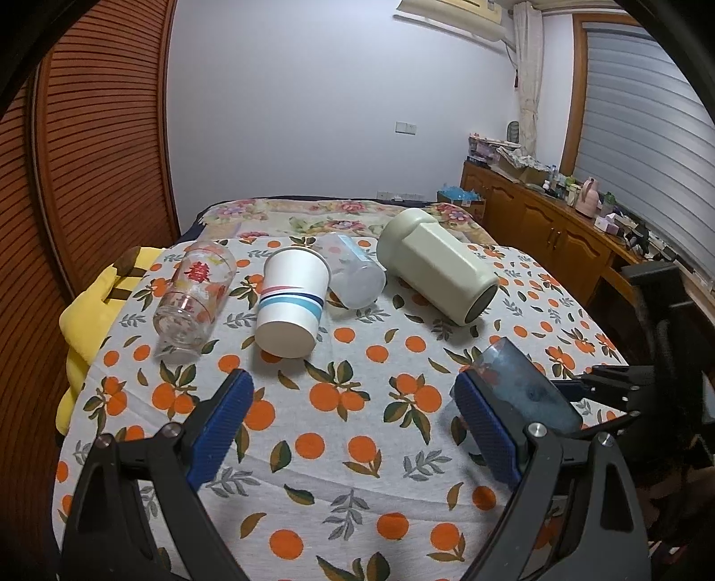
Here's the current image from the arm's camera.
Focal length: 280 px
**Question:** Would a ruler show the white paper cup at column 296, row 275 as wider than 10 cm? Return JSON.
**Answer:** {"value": false}

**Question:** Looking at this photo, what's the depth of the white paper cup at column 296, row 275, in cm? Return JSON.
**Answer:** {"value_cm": 23.2}

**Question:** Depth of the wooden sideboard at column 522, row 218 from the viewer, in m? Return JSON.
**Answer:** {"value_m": 1.495}

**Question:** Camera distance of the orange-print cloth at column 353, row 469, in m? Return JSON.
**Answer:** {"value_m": 0.160}

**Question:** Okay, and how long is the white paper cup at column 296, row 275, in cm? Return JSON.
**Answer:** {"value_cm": 10.3}

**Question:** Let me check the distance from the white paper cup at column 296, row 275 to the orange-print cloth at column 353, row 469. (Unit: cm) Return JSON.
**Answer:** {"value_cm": 16.1}

